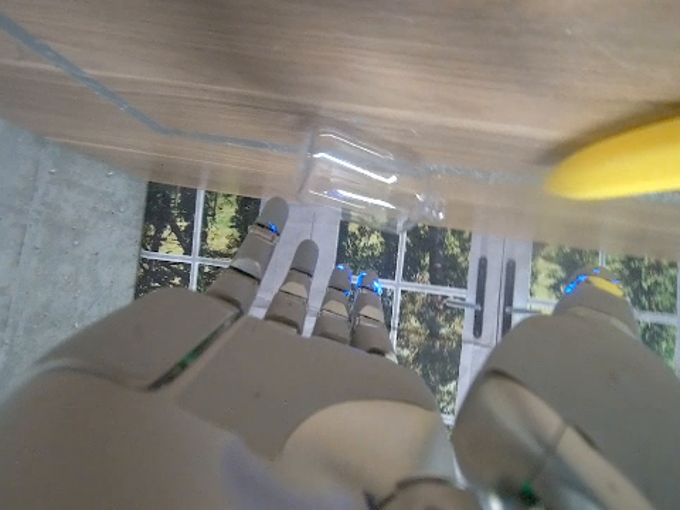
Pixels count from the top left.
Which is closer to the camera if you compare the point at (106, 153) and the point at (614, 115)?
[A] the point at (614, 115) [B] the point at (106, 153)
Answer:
A
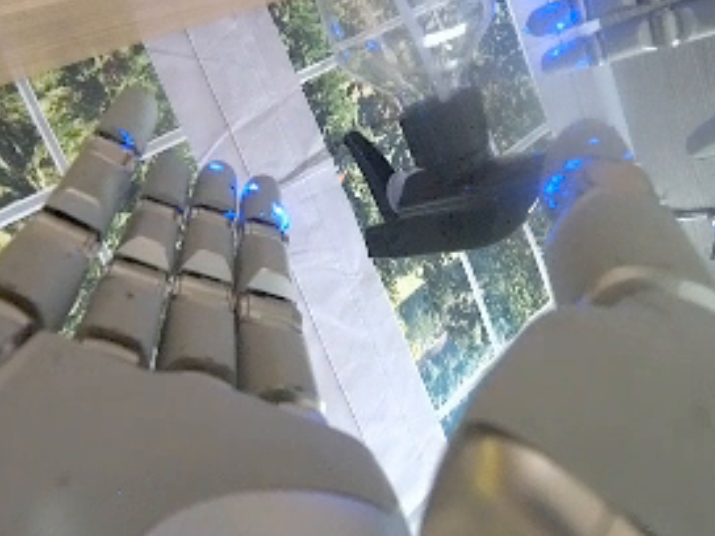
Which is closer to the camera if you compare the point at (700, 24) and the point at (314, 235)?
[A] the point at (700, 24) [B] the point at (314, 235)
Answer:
A
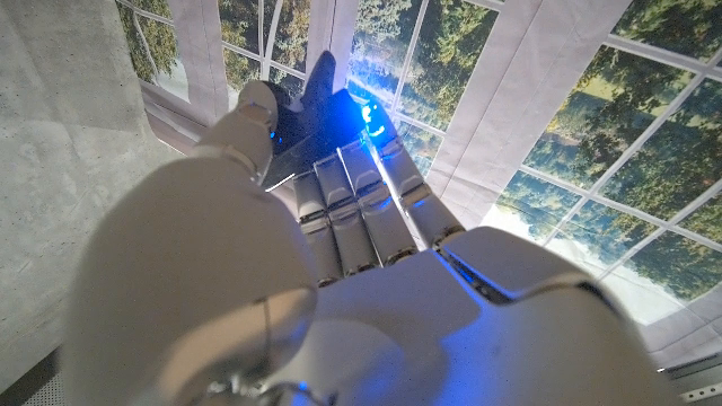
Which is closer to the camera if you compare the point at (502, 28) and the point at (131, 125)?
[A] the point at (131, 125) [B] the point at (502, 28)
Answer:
B
